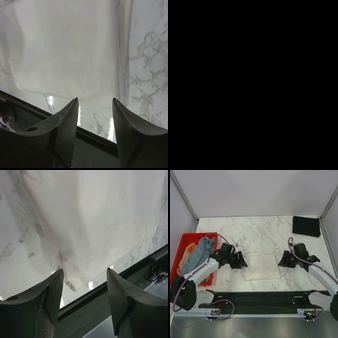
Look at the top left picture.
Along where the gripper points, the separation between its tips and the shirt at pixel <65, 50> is 10.5 centimeters.
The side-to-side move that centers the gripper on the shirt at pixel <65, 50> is 4.9 centimeters to the left.
